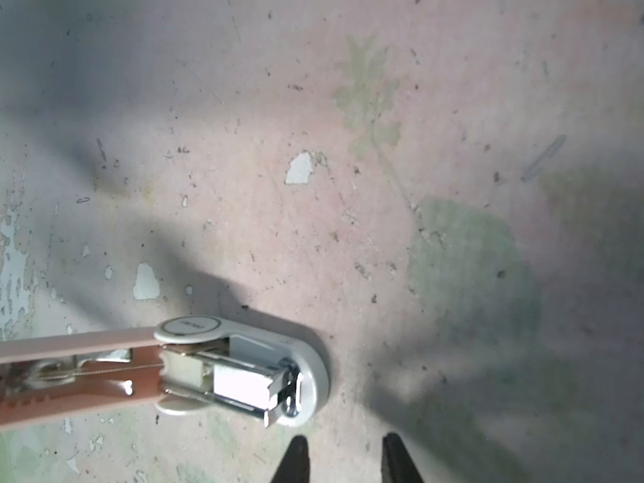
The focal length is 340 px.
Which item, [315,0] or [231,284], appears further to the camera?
[231,284]

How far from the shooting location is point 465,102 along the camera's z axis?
0.296 ft

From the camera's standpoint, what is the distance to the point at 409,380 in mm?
100

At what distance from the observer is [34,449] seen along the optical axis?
24.5 cm

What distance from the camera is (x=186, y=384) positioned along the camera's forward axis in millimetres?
124

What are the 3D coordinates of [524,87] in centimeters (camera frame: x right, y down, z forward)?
(5.1, -3.6, 8.3)

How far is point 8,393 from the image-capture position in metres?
0.11

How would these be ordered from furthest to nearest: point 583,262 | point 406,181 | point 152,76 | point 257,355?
1. point 152,76
2. point 257,355
3. point 406,181
4. point 583,262

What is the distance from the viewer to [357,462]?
11.1 centimetres

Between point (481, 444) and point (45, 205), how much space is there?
25.6 cm

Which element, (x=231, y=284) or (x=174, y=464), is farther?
(x=174, y=464)

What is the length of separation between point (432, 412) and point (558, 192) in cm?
6.6

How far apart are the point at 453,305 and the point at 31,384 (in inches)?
5.29

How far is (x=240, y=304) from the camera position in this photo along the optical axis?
136 mm

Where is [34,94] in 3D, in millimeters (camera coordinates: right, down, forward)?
(-168, -80, 215)

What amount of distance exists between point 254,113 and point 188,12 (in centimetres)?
5.4

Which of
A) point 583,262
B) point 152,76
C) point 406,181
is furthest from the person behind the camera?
point 152,76

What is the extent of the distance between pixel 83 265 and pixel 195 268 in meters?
0.09

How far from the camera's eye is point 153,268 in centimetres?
16.4

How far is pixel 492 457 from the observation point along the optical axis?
0.09m

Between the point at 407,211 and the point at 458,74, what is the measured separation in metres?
0.04

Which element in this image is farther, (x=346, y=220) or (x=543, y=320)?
(x=346, y=220)

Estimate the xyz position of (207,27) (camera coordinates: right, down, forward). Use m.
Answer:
(-0.044, -0.077, 0.139)
